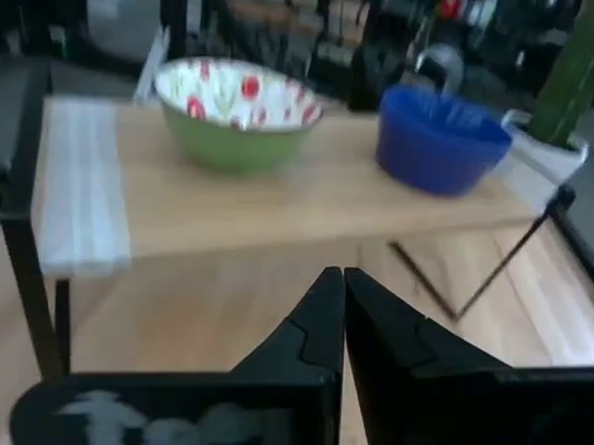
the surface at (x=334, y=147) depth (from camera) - 382 mm
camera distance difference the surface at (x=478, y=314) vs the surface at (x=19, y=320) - 123 mm
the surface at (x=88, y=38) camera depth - 2828 mm
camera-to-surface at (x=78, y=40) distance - 2787 mm
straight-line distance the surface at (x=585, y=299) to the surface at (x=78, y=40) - 3234 mm
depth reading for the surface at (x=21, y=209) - 182 mm
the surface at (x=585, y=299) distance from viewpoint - 526 mm
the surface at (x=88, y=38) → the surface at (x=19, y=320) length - 3085 mm
